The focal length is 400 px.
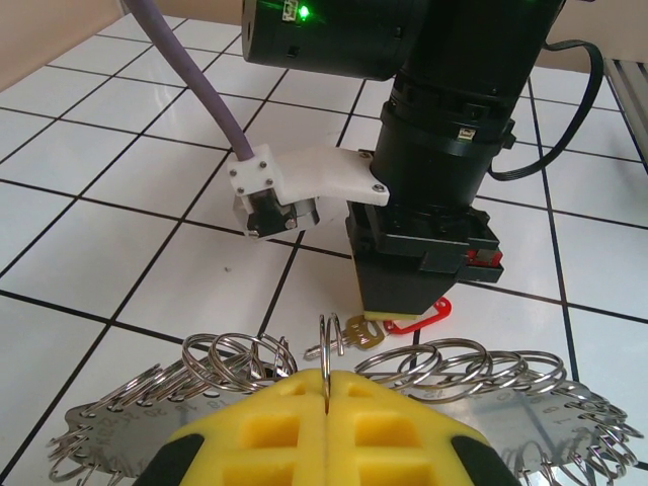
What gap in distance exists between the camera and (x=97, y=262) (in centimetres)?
30.1

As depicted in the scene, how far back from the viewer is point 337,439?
63mm

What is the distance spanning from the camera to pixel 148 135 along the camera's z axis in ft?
1.349

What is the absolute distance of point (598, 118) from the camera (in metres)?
0.449

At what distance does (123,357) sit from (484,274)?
0.221 meters

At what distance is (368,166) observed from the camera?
20.5 centimetres

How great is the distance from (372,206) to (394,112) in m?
0.044

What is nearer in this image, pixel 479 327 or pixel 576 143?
pixel 479 327

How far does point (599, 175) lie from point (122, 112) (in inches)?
19.55

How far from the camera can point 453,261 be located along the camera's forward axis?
0.190m

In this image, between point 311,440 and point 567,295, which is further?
point 567,295

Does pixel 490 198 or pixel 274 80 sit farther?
pixel 274 80

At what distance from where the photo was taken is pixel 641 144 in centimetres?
41.7

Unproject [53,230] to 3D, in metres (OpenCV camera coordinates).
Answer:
(-0.218, -0.012, 0.321)

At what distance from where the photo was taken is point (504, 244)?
32.1cm

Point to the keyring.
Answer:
[481,365]

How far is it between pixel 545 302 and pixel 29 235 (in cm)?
39.9

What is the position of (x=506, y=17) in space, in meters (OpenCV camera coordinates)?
(0.065, -0.080, 0.140)
